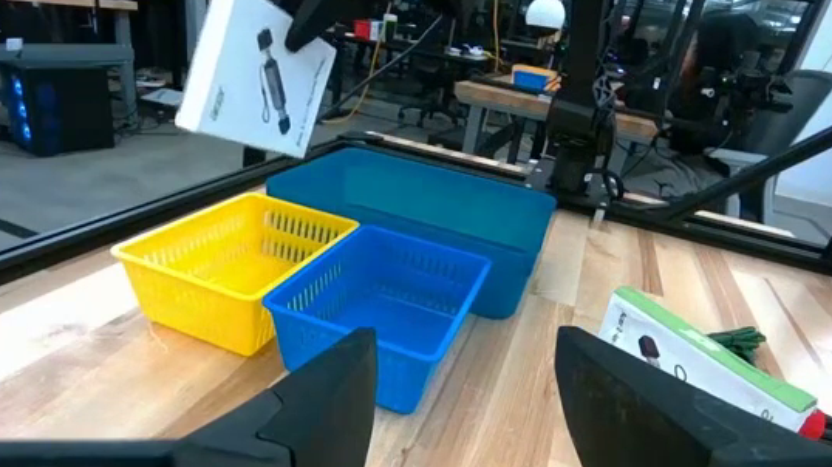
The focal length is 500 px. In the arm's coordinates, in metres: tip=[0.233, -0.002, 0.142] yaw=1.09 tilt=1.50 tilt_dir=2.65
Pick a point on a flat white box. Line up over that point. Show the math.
Flat white box: at (255, 64)
Going straight down, the gripper lands: below the picture
Offset right in the picture ≈ -0.119 m
Offset up in the picture ≈ 0.227 m
Picture right, in the arm's axes = (cos(yaw), sin(yaw)) = (cos(1.09), sin(1.09)) = (0.462, 0.887)
Picture up, in the arm's axes = (-sin(yaw), cos(yaw)) = (-0.887, 0.462)
Move = offset right * picture right + offset up * picture up = -0.119 * (0.462, 0.887) + 0.227 * (-0.887, 0.462) = (-0.256, -0.001) m
Goal = tip + move = (0.233, -0.002) + (-0.256, -0.001) = (-0.023, -0.003) m
Distance to move = sqrt((-0.256)^2 + (-0.001)^2) = 0.256 m
Already lined up (within 0.02 m)? 0.256 >= 0.02, so no
